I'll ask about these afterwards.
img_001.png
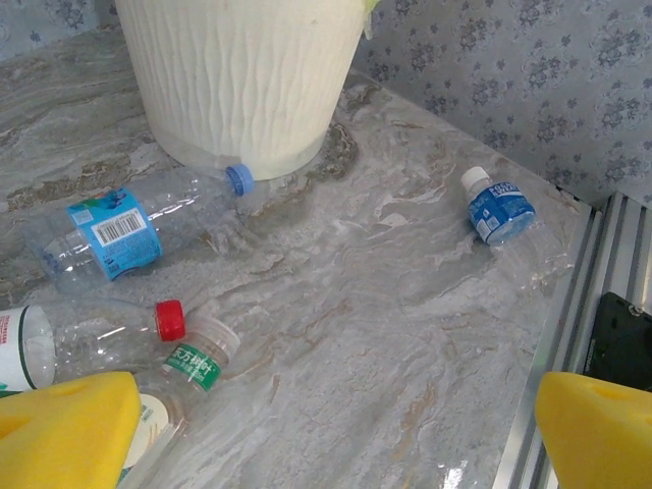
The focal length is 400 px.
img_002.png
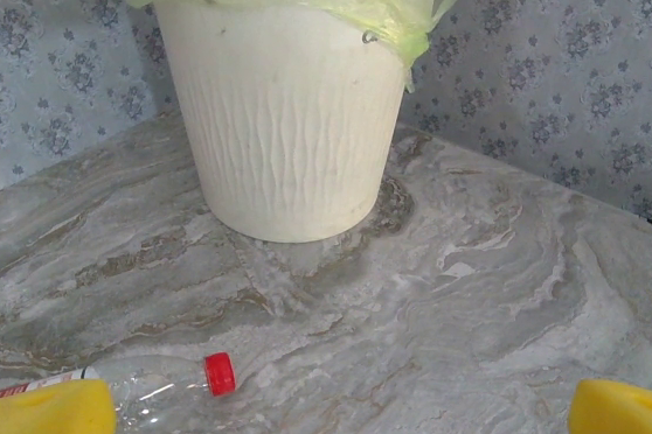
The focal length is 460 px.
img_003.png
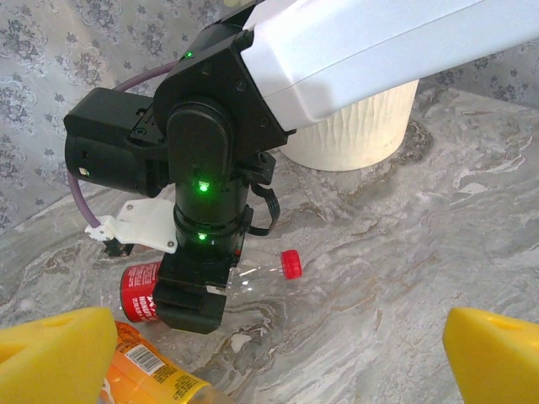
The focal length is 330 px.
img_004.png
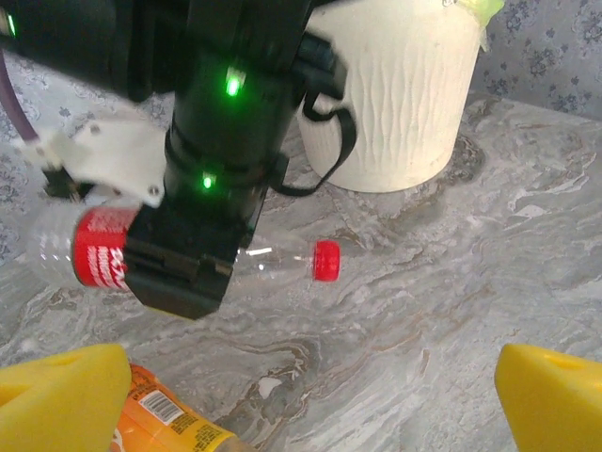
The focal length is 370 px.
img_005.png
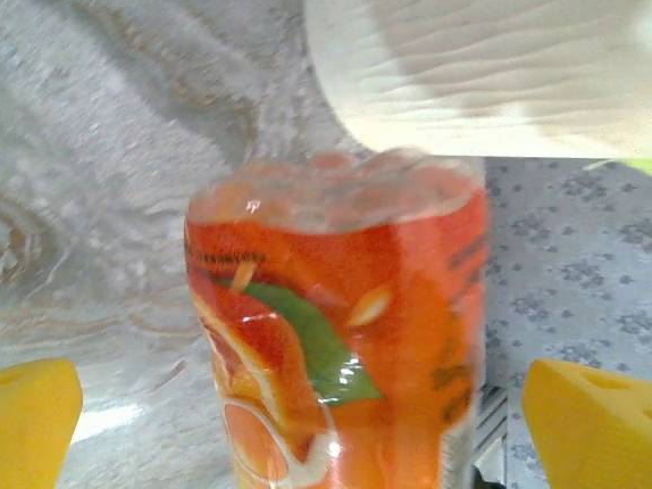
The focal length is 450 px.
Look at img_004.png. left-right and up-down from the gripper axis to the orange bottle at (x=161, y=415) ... left by 5 inches; down by 7 inches
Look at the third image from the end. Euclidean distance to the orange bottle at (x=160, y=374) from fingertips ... 10 inches
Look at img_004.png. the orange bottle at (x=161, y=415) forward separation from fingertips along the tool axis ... 5 inches
